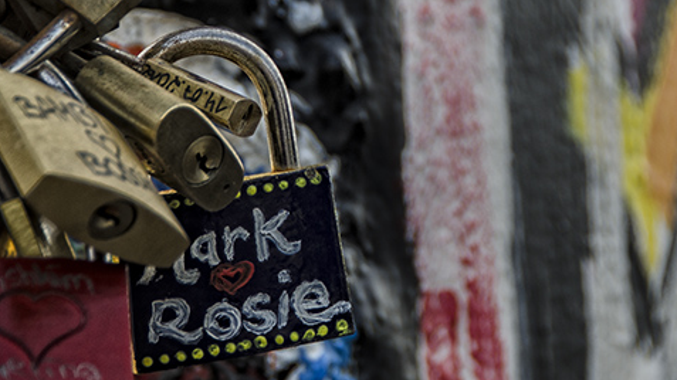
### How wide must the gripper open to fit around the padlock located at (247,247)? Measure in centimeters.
5.0 centimetres

